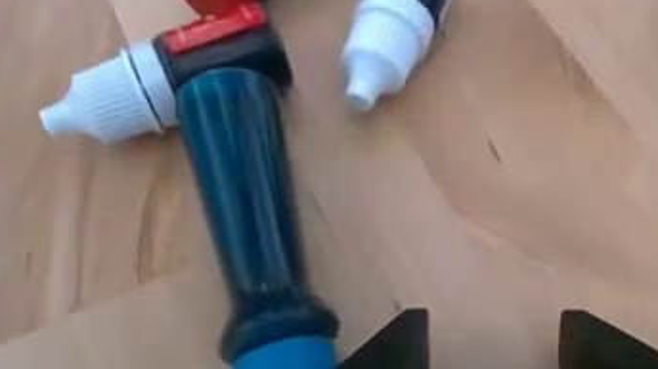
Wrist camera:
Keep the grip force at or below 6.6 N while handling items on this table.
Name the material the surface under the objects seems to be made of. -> wood
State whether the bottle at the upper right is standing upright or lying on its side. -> lying on its side
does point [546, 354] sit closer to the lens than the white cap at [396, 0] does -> Yes.
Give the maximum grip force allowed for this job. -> 6.6 N
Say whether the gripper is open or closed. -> open
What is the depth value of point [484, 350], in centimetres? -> The z-distance from the camera to point [484, 350] is 10.5 cm.
